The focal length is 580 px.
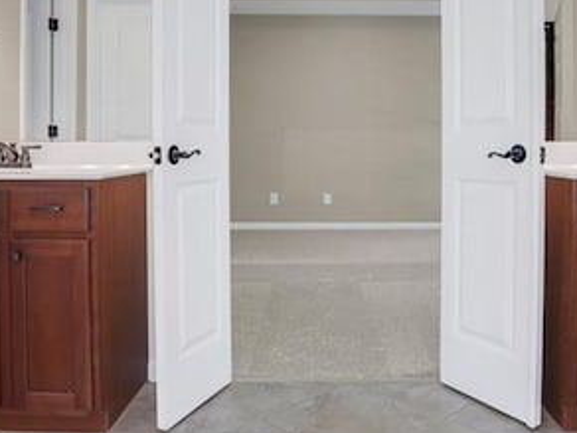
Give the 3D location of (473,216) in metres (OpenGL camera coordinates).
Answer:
(0.72, 0.01, -2.20)

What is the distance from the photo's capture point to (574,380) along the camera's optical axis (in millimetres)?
1940

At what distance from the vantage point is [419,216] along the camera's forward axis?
21.1 feet

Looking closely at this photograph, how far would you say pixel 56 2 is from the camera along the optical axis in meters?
2.57

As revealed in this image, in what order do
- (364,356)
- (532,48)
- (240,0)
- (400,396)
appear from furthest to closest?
(240,0)
(364,356)
(400,396)
(532,48)

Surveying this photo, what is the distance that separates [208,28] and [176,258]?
878mm

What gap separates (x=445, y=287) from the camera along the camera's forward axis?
2.38 metres

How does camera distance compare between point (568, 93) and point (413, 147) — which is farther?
point (413, 147)

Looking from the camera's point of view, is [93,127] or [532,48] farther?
[93,127]

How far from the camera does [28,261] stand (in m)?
2.01

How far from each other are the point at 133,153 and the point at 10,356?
0.89 metres

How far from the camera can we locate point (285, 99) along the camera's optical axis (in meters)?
6.32

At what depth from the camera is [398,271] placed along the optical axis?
4.37m

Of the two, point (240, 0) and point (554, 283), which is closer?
point (554, 283)

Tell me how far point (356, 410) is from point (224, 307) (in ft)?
2.17

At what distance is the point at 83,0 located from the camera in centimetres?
255

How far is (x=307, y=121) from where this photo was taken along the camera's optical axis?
6355mm

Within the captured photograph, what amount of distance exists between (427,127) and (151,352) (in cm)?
459

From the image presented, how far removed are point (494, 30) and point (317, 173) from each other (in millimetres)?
4430

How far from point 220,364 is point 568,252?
1.39m

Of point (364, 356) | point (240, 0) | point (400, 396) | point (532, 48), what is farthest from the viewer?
point (240, 0)

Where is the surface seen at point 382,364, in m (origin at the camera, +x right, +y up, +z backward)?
(0.43, -0.65, -2.62)

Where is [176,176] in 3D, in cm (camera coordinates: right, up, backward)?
(-39, 15, -207)
